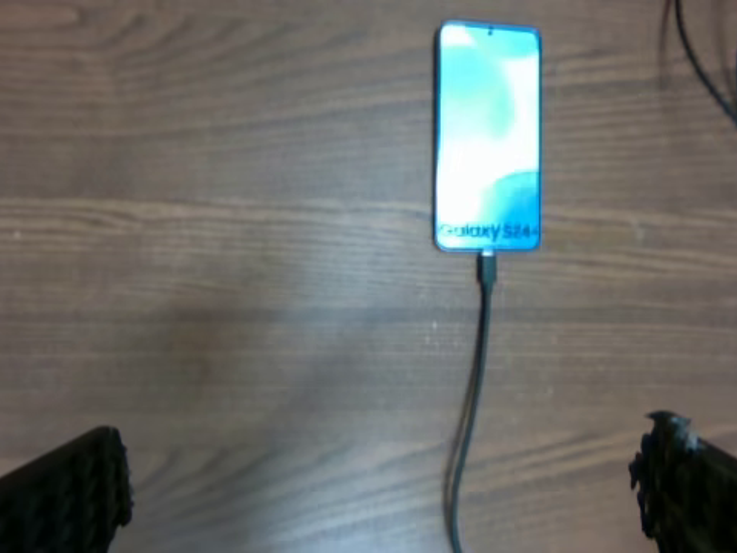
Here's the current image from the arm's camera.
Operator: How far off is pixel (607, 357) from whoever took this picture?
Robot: Around 14.4 inches
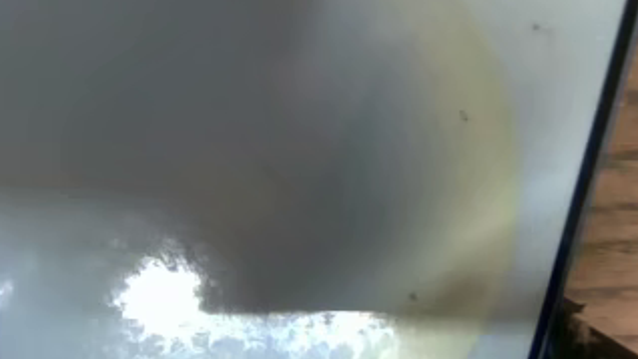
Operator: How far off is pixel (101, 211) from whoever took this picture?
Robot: Around 3.0 inches
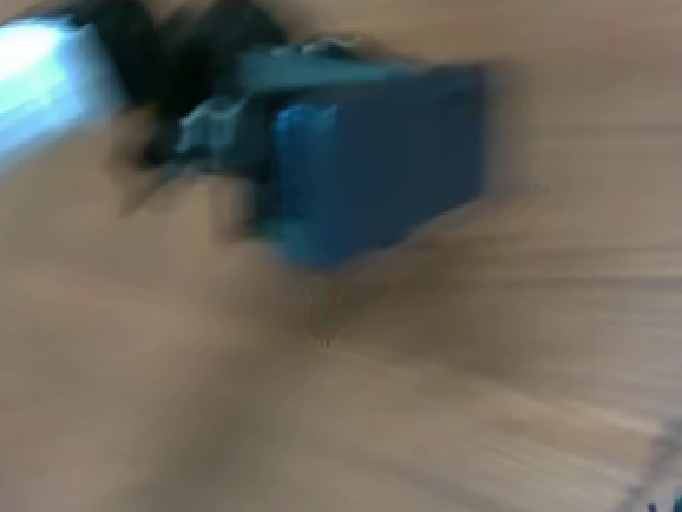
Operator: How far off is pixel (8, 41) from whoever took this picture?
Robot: Around 14.5 inches
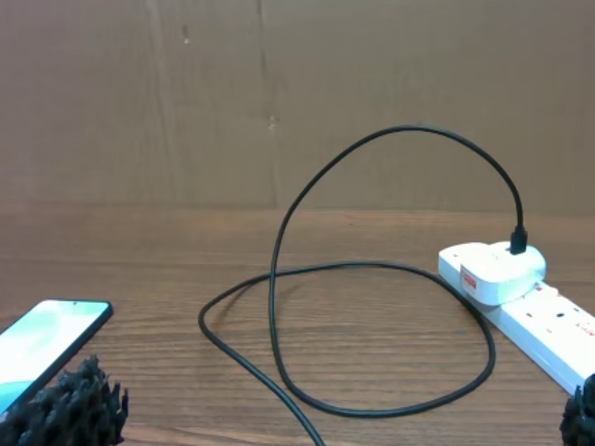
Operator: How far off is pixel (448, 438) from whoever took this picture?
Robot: Around 11.5 inches
